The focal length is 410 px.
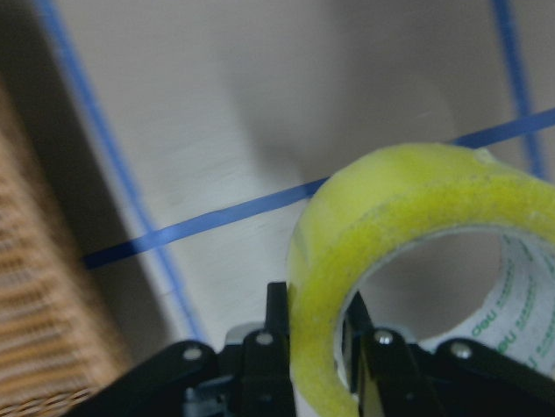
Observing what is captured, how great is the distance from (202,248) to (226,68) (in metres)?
0.109

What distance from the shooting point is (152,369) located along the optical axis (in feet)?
0.328

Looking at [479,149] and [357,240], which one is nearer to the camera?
[357,240]

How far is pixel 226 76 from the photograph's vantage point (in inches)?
9.13

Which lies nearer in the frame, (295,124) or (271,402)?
(271,402)

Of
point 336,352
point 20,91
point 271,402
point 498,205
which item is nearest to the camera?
point 271,402

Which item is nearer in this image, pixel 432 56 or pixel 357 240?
pixel 357 240

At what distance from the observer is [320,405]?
14.5 centimetres

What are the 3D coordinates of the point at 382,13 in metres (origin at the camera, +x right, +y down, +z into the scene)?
(0.057, -0.105, 0.220)

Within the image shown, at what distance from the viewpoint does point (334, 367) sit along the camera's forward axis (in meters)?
0.140

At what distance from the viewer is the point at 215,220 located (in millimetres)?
254

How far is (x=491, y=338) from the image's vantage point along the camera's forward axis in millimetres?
186

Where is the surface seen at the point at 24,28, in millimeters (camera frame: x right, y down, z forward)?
(-141, -100, 229)

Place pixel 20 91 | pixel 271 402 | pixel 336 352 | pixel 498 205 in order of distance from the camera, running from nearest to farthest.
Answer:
pixel 271 402 < pixel 498 205 < pixel 336 352 < pixel 20 91

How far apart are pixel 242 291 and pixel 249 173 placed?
0.254ft

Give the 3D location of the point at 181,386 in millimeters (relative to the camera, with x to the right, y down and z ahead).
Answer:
(-23, 42, 97)

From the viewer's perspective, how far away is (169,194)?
25.1 centimetres

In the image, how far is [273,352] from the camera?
0.106 meters

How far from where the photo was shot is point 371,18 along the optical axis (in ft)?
0.724

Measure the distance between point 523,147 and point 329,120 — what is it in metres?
0.114

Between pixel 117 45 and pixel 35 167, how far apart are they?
3.52 inches

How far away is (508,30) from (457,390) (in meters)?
0.202

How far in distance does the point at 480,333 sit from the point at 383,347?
4.36 inches
